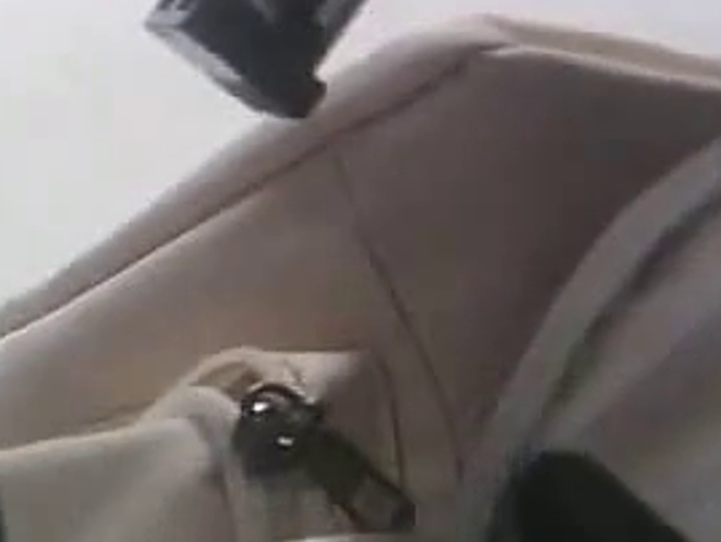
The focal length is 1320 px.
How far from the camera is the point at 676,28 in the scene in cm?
62.1

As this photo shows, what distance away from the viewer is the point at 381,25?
1.831 ft

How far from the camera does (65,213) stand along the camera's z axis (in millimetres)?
449

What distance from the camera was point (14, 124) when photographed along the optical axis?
0.465m

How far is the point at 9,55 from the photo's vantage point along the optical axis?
48.4cm

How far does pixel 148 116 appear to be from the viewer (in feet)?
1.598

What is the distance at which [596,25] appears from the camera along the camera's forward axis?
60.5cm
